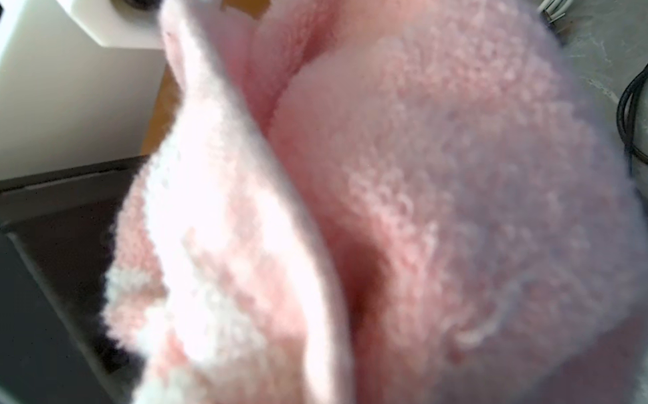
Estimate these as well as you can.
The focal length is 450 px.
As for the surface at (411,53) and the surface at (25,35), the farther away is the surface at (25,35).
The camera sees the surface at (0,38) at a depth of 9.1 centimeters.
In camera coordinates, the surface at (13,306) has a depth of 7.6 centimeters.
The estimated depth of the surface at (33,262) from the camera is 8.2 centimeters.
The distance from the camera to the surface at (97,114) is 11.4 centimeters.
The photo places the surface at (501,2) at a depth of 6.1 centimeters.
